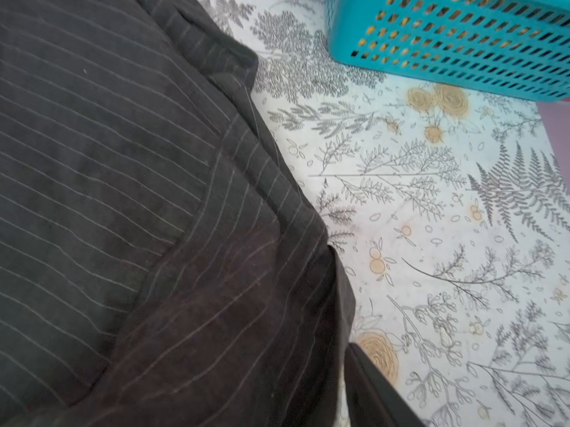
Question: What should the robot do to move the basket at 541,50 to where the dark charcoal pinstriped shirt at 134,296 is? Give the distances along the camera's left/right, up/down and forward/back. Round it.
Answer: left: 31 cm / down: 18 cm / back: 6 cm

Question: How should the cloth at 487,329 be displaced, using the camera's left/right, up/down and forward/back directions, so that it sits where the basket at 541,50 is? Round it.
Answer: right: 6 cm / up: 22 cm / forward: 1 cm

